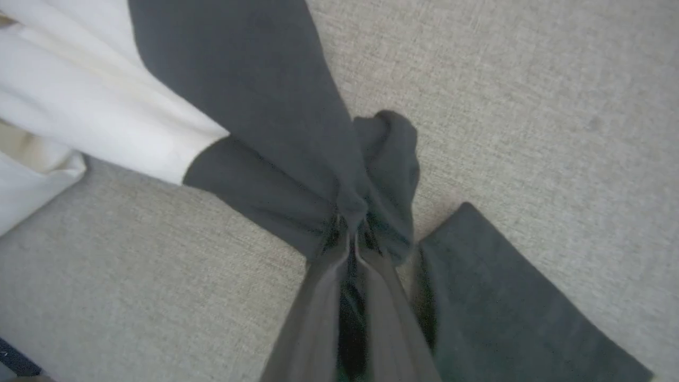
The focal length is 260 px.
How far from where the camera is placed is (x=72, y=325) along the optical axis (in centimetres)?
11.6

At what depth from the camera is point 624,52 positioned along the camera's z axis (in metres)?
0.11

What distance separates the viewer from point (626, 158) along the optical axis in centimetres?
11.3

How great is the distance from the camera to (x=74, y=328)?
0.12 meters

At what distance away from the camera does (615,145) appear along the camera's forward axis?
0.12 metres

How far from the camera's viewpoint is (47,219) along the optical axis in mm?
123

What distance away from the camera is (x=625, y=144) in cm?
11.3

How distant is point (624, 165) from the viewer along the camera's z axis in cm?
11.3

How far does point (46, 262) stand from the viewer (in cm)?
12.0
